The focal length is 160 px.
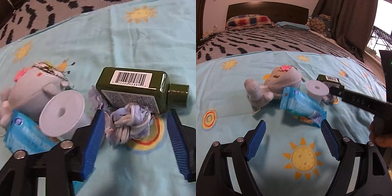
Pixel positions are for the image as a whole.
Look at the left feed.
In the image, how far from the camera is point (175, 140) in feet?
0.29

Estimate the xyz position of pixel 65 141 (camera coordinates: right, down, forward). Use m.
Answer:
(-0.018, 0.023, 0.085)

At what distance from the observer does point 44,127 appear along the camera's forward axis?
138 mm

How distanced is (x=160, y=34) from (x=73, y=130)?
0.18 meters

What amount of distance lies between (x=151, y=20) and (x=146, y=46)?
0.07 m

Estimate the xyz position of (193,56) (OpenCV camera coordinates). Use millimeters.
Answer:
(110, -46, 162)

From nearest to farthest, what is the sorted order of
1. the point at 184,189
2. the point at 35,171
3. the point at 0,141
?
the point at 35,171 → the point at 184,189 → the point at 0,141

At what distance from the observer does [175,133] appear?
91 millimetres

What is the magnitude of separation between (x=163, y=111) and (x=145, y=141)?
32 millimetres

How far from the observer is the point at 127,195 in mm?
117

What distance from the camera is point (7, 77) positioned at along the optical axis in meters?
0.32

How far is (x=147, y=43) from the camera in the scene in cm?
20.5

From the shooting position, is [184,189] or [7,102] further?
[7,102]

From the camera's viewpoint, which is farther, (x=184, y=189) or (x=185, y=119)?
(x=185, y=119)

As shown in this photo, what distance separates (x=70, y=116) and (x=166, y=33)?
17.3 cm

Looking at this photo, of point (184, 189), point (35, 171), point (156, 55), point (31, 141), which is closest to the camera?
point (35, 171)

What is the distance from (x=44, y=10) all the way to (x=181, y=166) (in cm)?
67.3

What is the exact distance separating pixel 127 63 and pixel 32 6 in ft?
2.55

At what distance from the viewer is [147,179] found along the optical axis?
118mm

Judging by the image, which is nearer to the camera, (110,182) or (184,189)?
(184,189)

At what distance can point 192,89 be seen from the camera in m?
0.14

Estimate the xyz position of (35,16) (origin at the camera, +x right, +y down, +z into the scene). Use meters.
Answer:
(-0.255, -0.297, 0.547)

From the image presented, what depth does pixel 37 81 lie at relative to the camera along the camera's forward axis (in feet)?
0.53
